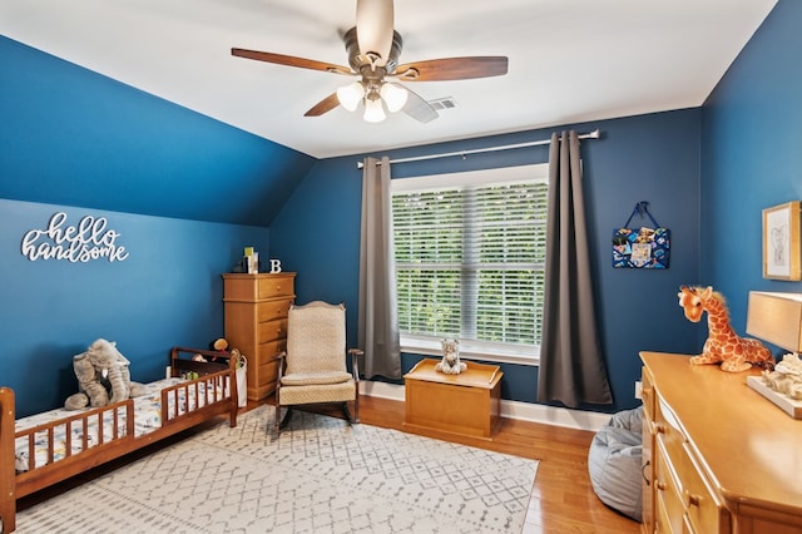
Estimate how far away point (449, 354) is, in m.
3.471
